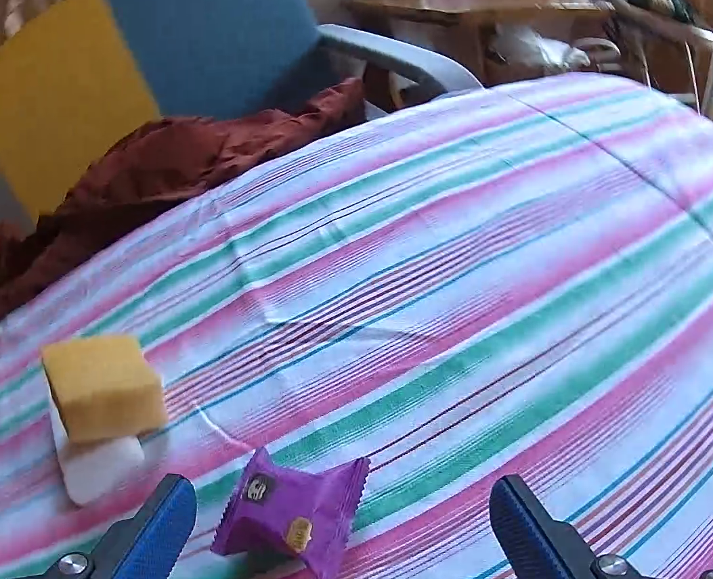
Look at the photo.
Of the spot at column 49, row 111 and the spot at column 70, row 218, the camera is closer to the spot at column 70, row 218.
Out of the spot at column 125, row 567 and the spot at column 115, row 201, the one further from the camera is the spot at column 115, row 201.
A string stretched from the spot at column 115, row 201 to the spot at column 646, row 263 would measure 536 mm.
The distance between the lens and the spot at column 584, row 577 is 57 mm.
The range from the camera to the spot at column 646, row 263 is 233 mm.
distance from the spot at column 125, row 567 to the spot at column 468, row 554 is roughly 143 mm
